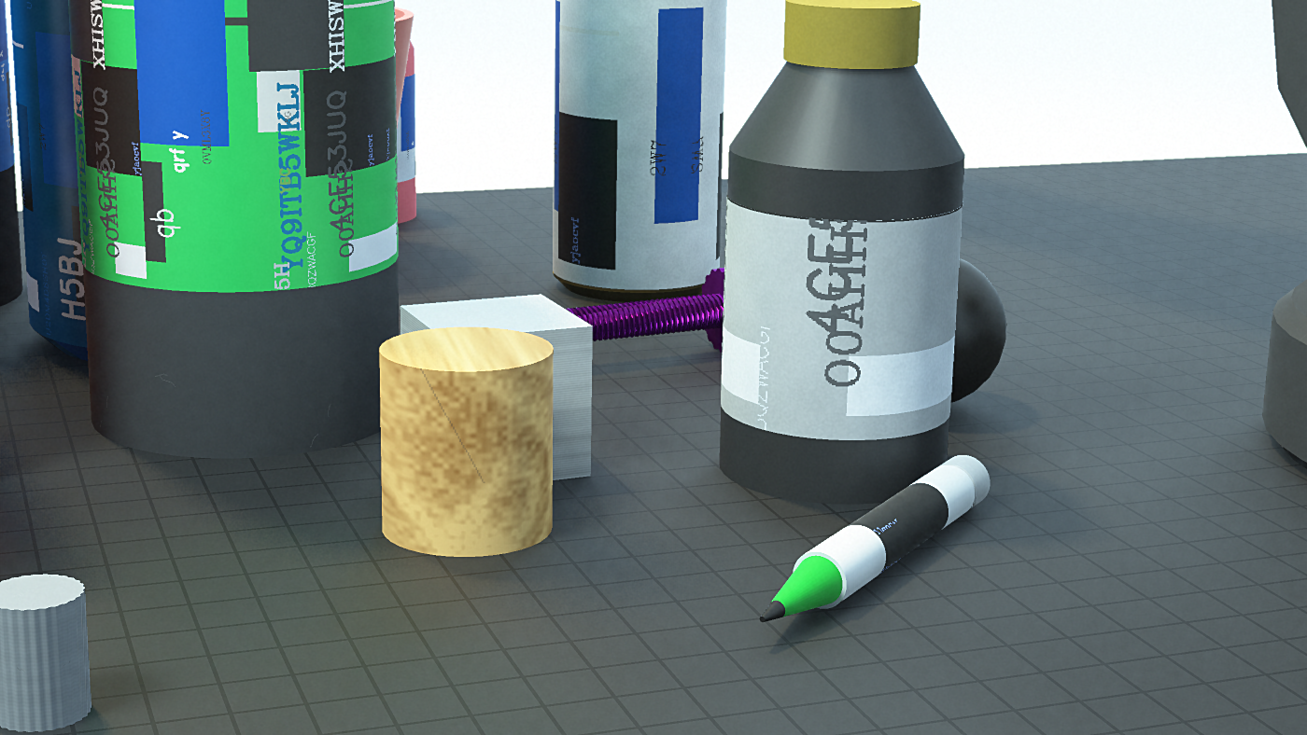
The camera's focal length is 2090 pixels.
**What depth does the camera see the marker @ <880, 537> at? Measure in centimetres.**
41.8cm

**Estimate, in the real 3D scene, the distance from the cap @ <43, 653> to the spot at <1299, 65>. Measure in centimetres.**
31.2cm

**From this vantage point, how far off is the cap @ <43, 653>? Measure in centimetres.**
34.5cm

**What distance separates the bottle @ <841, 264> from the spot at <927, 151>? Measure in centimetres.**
3.1cm

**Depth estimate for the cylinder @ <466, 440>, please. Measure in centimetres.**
42.4cm

